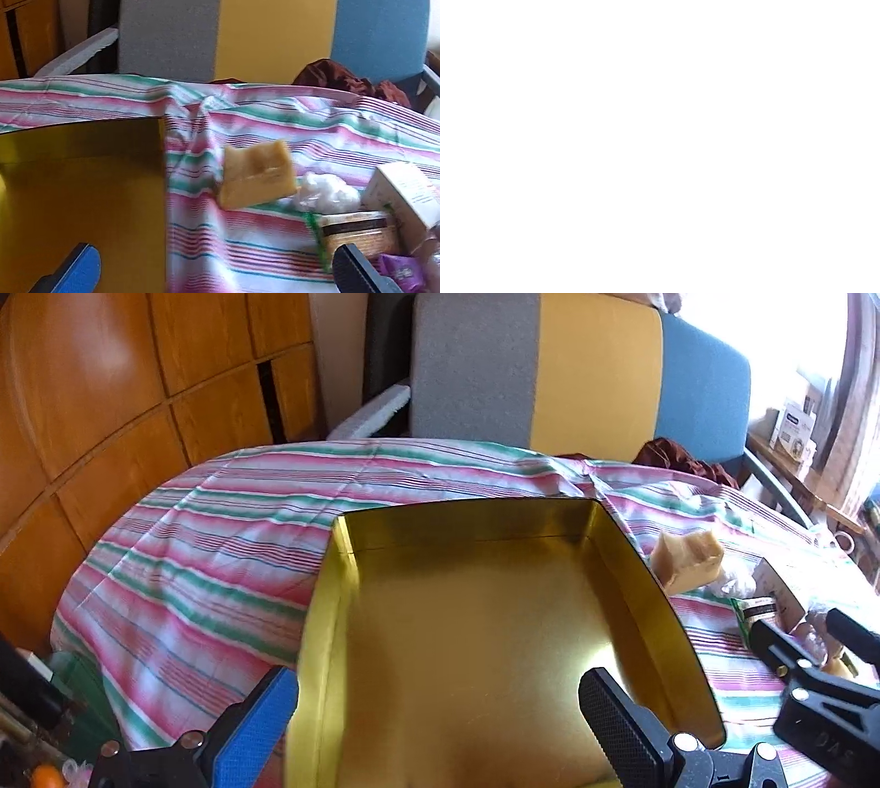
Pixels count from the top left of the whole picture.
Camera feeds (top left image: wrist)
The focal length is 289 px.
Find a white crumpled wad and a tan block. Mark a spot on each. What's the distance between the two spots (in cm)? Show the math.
White crumpled wad: pixel (324, 196), depth ≈ 27.2 cm
Tan block: pixel (256, 175), depth ≈ 26.7 cm
Offset across the image ≈ 7.4 cm
Depth offset = 27.2 - 26.7 = 0.5 cm
Total distance = √(offset across the image² + depth offset²) = √(7.4² + 0.5²) = 7.4 cm
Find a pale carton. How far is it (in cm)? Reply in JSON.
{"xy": [406, 196], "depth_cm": 25.1}
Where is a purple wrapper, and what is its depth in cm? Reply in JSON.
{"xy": [404, 273], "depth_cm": 20.1}
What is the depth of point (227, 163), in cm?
28.6
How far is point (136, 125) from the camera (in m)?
0.33
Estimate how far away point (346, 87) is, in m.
0.61
